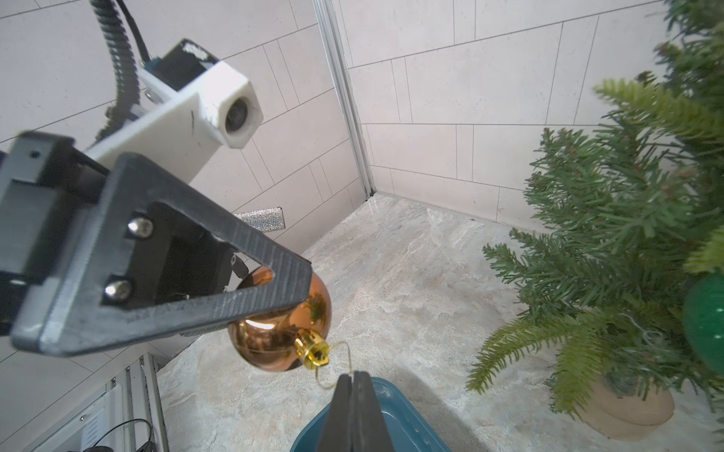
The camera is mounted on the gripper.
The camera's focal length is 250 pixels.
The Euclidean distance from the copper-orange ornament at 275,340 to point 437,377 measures 354 millimeters.
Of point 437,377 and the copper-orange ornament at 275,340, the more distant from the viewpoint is point 437,377.
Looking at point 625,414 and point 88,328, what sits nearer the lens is point 88,328.
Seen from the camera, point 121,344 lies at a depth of 85 millimeters.
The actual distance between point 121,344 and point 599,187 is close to 288 millimeters.
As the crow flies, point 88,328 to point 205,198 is 54 millimeters.
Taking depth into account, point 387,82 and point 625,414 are 644 millimeters apart.
